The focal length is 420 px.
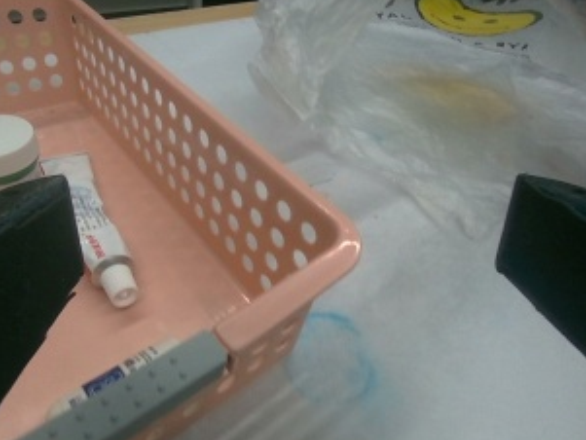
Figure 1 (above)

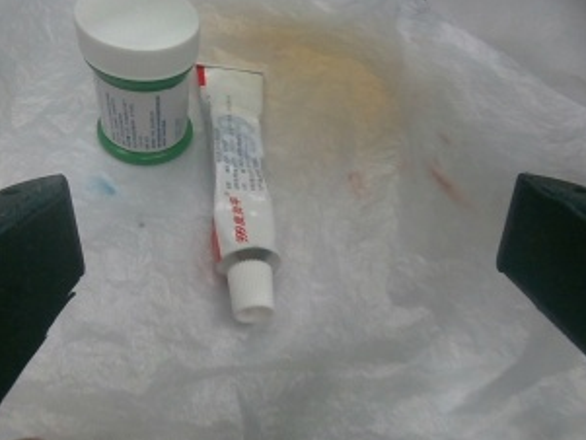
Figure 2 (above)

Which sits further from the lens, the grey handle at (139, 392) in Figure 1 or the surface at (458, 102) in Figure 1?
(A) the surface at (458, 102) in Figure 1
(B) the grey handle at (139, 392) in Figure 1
A
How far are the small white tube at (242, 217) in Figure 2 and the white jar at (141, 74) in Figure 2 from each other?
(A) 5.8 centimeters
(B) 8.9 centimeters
A
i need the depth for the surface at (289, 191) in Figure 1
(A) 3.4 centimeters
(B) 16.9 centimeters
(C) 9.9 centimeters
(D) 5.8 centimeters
B
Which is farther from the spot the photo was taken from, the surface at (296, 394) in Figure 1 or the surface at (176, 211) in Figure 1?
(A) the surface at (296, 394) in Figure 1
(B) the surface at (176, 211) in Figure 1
B
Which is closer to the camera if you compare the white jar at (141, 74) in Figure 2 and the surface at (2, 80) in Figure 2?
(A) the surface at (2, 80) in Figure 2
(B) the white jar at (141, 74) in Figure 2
B
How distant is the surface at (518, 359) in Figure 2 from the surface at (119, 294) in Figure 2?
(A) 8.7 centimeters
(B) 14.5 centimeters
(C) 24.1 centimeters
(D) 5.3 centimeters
B
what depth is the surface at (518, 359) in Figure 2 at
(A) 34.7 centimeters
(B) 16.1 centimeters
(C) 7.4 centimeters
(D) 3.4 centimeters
B
